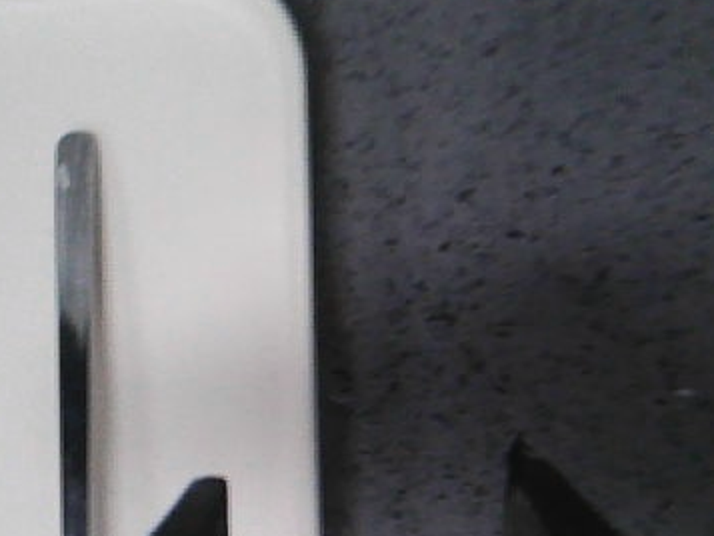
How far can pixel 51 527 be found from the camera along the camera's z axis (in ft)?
0.725

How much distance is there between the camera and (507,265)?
0.727 feet

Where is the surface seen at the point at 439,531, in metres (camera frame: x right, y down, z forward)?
(0.018, 0.058, 0.217)

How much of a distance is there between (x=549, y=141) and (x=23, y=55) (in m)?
0.124

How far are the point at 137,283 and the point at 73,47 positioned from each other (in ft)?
0.188

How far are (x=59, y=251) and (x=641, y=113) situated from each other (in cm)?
13.6

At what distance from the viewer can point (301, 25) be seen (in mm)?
231

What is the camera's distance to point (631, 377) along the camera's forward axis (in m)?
0.218

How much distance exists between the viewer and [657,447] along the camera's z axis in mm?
216

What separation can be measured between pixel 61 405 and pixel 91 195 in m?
0.048

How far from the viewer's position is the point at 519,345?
0.721 ft

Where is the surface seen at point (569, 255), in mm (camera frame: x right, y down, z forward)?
(48, -3, 221)

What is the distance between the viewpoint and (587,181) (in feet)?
0.732

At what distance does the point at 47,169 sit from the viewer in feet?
0.752

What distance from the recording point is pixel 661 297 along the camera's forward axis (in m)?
0.219

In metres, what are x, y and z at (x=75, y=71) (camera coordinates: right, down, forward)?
(-0.066, -0.046, 0.230)

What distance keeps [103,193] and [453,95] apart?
8.4 cm

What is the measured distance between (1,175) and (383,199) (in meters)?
0.089
